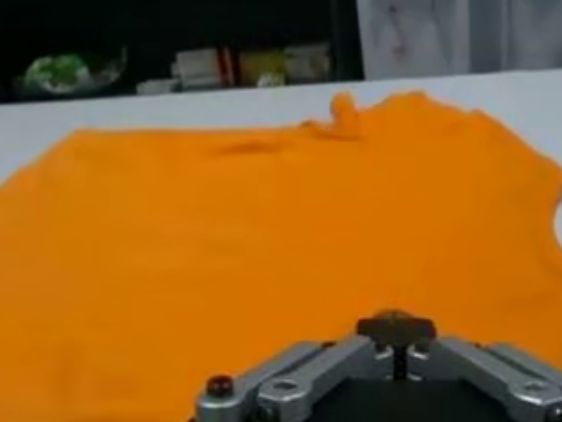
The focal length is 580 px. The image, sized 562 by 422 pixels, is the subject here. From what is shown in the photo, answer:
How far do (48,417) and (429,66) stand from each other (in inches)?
56.92

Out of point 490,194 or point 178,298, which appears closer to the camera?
point 178,298

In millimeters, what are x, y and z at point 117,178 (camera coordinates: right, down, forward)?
(-158, -33, 600)

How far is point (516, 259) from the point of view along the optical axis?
1.198ft

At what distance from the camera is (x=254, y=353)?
34.0 cm

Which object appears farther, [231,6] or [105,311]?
[231,6]

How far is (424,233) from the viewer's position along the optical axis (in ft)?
1.36

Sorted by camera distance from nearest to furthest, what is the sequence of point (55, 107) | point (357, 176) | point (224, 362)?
point (224, 362)
point (357, 176)
point (55, 107)

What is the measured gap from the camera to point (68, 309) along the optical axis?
419 mm

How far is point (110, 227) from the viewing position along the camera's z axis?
0.51 meters

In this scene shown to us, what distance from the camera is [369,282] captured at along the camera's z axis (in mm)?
375

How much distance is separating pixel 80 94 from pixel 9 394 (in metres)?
1.82

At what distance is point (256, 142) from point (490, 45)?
147.9 cm

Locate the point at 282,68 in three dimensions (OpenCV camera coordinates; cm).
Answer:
(1.1, -47.0, 191.2)

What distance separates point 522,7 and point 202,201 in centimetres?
161.5

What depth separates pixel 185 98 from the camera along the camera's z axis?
798 mm

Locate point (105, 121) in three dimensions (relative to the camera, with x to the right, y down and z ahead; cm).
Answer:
(-21.8, -11.4, 76.7)

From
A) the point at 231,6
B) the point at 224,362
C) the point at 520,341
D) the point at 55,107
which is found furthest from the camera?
the point at 231,6

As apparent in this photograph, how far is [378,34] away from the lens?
155.1cm

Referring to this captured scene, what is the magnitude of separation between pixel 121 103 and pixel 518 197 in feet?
1.90

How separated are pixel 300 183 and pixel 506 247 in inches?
7.85

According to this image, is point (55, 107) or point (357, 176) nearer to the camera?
point (357, 176)

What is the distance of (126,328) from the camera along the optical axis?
1.267 ft
